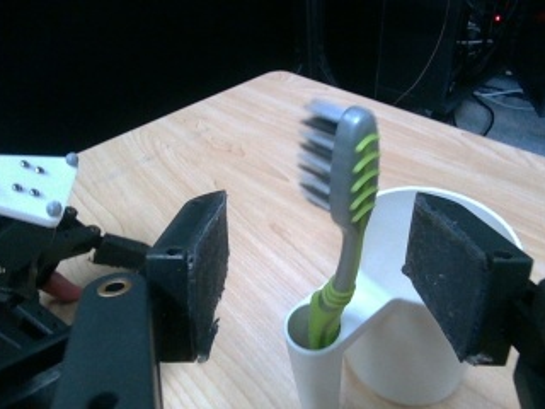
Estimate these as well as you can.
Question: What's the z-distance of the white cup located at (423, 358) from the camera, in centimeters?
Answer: approximately 16.7 centimeters

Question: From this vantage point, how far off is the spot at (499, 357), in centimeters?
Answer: approximately 7.2 centimeters

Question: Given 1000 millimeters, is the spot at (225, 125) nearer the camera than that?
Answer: yep

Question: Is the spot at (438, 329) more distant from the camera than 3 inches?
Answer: yep

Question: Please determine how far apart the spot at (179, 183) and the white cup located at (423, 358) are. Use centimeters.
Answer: approximately 29.0 centimeters

